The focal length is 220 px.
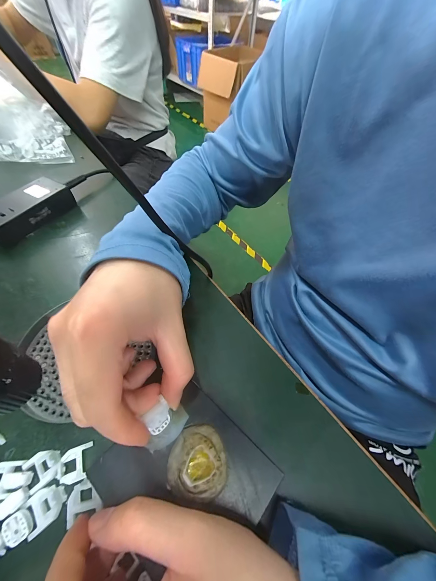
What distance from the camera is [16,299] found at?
24.6 centimetres

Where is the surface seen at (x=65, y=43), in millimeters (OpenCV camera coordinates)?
(-424, -687, 618)

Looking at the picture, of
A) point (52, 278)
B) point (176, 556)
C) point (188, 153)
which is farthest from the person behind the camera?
point (188, 153)

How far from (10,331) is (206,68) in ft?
8.650

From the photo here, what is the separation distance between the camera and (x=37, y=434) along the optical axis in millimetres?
179

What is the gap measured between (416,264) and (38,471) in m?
0.323

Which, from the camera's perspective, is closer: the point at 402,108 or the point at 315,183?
the point at 402,108

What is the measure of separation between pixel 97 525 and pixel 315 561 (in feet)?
0.386

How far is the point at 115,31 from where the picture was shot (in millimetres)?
469

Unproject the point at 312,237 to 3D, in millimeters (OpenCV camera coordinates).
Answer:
(106, -60, 250)

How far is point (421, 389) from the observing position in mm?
212

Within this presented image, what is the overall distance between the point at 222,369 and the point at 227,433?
55 millimetres

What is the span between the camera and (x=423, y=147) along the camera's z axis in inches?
5.85

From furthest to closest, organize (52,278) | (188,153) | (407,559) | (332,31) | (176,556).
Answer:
(188,153)
(52,278)
(332,31)
(407,559)
(176,556)

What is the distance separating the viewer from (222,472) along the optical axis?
0.149 meters

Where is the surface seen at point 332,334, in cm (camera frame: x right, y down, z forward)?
(13.8, 5.3, 26.7)

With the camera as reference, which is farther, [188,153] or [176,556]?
[188,153]

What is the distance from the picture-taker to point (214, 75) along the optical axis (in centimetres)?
191.1

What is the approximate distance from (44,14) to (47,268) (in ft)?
2.963

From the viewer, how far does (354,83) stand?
0.536 feet

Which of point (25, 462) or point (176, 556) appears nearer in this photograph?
point (176, 556)

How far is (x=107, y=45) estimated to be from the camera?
18.63 inches

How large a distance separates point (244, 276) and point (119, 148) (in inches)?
34.39
